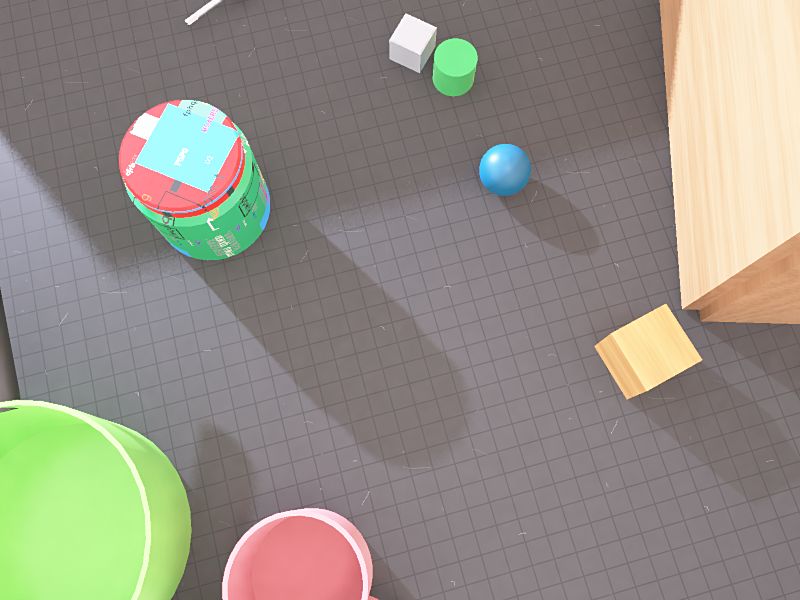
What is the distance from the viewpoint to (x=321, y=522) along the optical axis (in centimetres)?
51.5

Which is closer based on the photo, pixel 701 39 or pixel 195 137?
pixel 195 137

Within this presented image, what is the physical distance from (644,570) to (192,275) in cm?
39.6

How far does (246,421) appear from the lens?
1.762 ft

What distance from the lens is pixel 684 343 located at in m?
0.506

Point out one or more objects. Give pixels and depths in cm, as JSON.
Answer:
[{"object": "cylinder", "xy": [454, 67], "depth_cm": 58.0}, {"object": "cube", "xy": [412, 43], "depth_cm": 58.7}]

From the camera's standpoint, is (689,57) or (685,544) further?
(689,57)

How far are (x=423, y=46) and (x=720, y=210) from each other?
261 mm

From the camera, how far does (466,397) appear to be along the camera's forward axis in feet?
1.777

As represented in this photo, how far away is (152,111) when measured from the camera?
1.616 feet

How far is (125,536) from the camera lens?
0.512 meters

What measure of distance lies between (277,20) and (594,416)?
41.9 cm

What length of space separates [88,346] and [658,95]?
1.634 feet

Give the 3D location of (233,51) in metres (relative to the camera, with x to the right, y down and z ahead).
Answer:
(-0.141, -0.210, 0.617)

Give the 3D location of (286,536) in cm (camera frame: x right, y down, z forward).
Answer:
(-8.0, 16.6, 51.2)

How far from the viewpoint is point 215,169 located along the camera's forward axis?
0.482 meters

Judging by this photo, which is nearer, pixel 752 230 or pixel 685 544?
pixel 752 230

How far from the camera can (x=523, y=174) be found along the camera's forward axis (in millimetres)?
553
